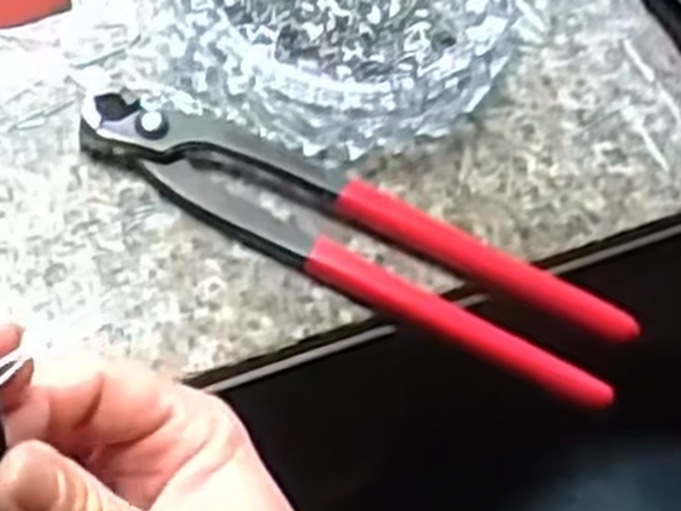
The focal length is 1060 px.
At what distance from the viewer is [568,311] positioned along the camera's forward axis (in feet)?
1.306

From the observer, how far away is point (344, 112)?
39.8 centimetres

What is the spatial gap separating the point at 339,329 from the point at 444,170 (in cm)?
7.8

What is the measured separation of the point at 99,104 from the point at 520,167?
0.512 ft

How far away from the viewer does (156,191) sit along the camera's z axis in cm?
38.4

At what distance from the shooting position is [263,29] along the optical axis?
1.361ft

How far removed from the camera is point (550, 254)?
410 millimetres

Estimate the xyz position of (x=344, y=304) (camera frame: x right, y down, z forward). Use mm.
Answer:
(0, 18, 381)

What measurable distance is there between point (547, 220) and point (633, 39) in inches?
3.68

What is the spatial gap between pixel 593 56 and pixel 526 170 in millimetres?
62

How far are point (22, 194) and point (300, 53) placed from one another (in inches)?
4.62

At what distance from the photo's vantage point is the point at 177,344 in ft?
1.169

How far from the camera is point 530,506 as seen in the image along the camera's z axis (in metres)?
0.533

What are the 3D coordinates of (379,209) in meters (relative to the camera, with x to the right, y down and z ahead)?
(0.011, -0.015, 0.393)

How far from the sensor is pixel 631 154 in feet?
1.452

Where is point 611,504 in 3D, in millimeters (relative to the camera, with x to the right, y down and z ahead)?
(118, 115, 524)

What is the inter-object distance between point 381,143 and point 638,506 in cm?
22.5

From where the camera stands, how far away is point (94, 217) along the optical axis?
37.3 cm
